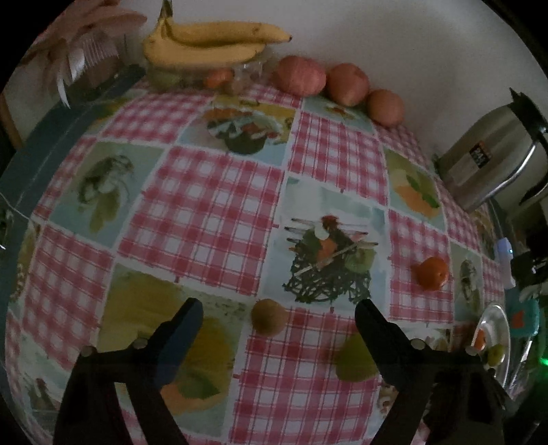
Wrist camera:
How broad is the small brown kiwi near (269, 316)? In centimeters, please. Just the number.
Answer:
2.5
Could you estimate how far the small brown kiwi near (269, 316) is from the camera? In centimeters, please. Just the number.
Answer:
13.0
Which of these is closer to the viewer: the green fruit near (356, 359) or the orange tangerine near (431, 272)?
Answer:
green fruit
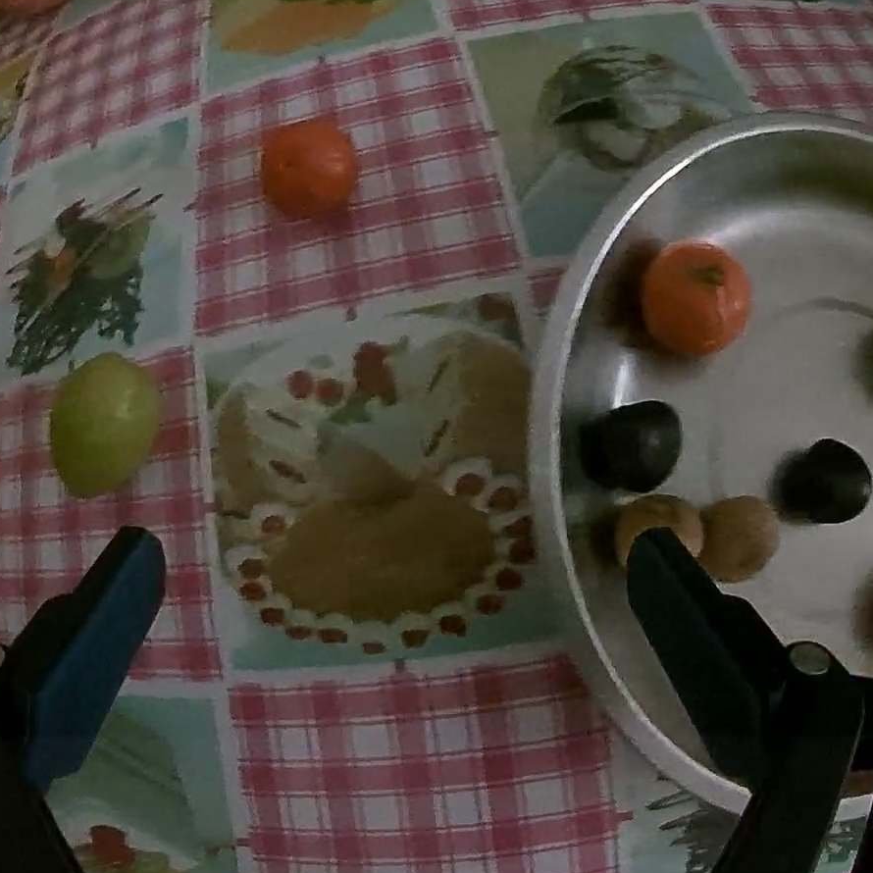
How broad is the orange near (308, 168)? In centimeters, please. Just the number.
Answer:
3.5
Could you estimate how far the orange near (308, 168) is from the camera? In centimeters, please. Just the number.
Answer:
19.9
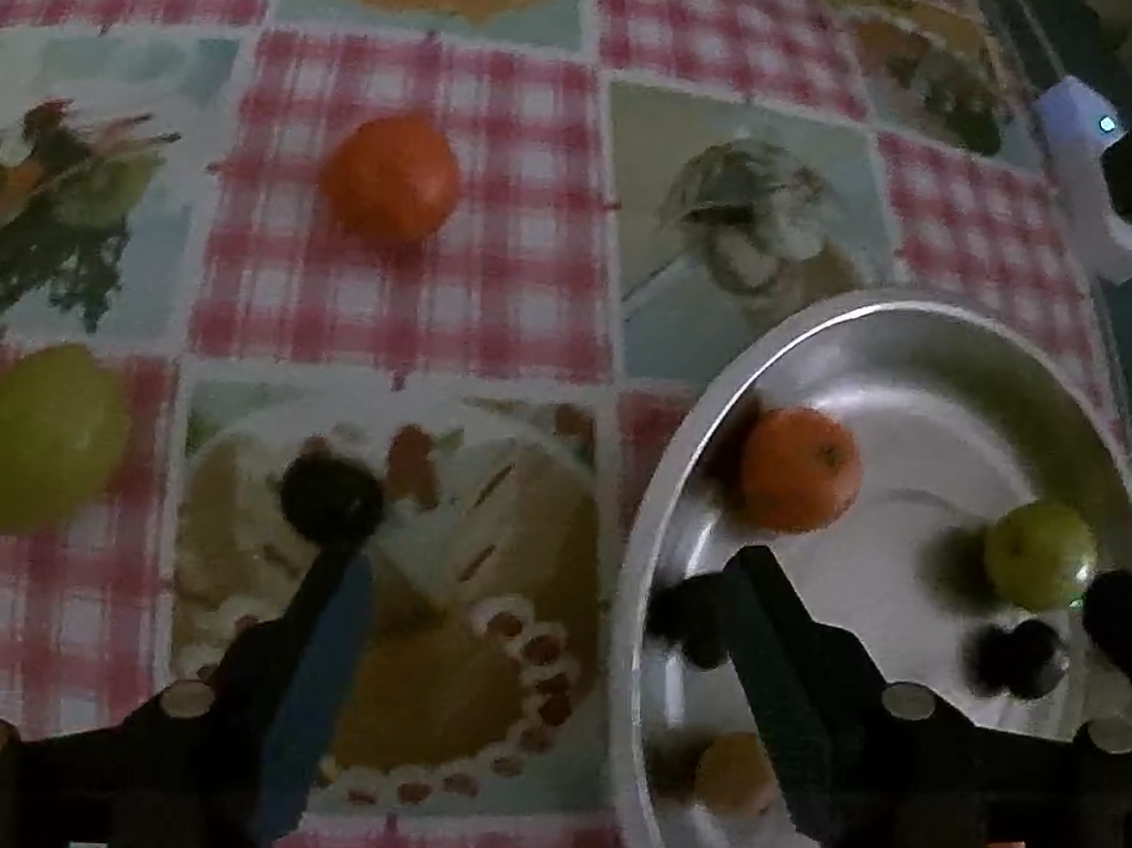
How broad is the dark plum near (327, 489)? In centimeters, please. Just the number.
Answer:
2.6
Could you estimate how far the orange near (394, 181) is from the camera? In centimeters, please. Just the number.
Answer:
18.8
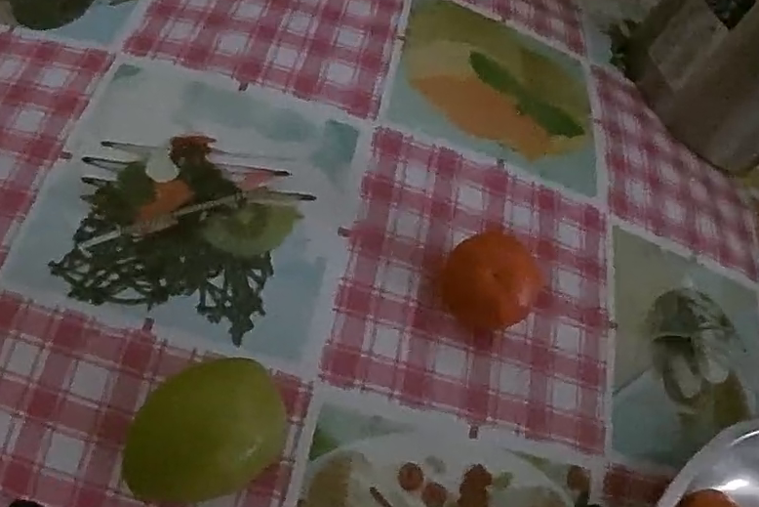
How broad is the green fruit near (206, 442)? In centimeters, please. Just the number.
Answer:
5.0
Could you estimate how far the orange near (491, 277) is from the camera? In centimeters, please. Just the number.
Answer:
20.6
